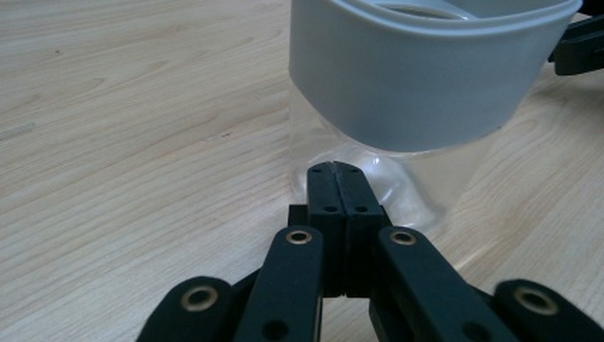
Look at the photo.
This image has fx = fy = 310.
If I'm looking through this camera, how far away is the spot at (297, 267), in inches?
2.5 inches.
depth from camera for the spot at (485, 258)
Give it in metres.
0.227 metres.
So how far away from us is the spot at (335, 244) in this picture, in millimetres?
84 millimetres.
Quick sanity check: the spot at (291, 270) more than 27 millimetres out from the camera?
Yes.
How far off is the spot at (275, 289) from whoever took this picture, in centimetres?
5.7 centimetres.
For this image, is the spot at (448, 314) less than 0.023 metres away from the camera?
No.
